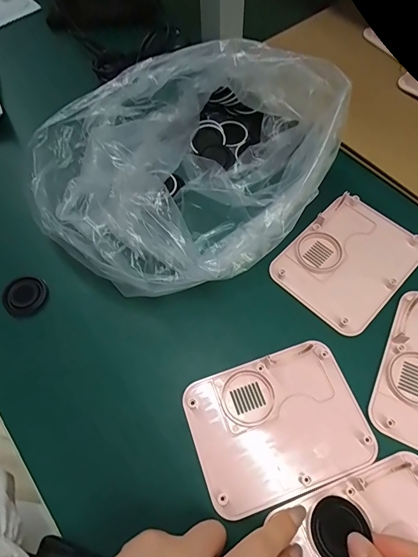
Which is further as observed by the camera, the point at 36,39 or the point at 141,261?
the point at 36,39

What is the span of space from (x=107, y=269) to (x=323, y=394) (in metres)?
0.200

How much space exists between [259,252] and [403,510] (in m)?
0.207

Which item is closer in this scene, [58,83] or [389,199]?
[389,199]

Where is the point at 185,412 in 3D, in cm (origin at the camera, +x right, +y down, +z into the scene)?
(-1.8, 10.2, 28.1)

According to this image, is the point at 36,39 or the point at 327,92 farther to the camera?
the point at 36,39

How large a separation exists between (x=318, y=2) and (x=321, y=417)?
0.540m

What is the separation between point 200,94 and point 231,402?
11.44 inches

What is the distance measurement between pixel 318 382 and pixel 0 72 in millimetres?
541

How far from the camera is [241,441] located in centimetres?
27.5

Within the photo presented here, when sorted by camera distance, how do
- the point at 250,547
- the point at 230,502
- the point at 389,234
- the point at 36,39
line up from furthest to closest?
the point at 36,39
the point at 389,234
the point at 230,502
the point at 250,547

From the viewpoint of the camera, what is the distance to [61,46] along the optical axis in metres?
0.586

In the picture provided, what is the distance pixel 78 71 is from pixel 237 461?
0.684 meters

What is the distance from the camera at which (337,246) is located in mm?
344

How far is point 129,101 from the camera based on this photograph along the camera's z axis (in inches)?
14.44

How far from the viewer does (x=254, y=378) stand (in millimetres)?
295

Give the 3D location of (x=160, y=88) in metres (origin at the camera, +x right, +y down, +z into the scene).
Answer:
(-0.046, -0.180, 0.350)

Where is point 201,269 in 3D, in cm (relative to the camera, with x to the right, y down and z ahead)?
(-0.7, -0.7, 30.2)

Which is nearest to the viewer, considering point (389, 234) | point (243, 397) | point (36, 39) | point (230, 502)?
point (230, 502)

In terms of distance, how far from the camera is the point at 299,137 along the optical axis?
0.350 metres

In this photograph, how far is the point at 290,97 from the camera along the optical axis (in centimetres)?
33.1

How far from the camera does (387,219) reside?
355mm

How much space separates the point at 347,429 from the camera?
276mm
